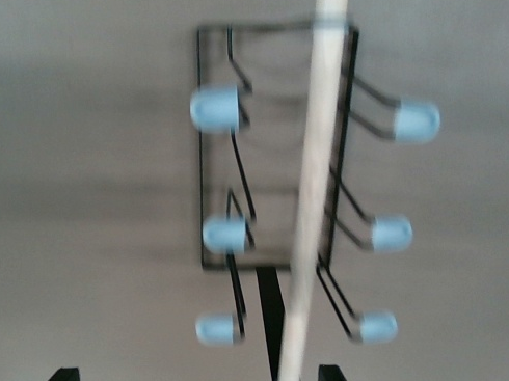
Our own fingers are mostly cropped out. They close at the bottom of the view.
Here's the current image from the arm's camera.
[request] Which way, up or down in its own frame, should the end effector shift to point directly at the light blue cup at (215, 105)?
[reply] up
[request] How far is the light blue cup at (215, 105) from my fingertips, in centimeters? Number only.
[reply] 12.8
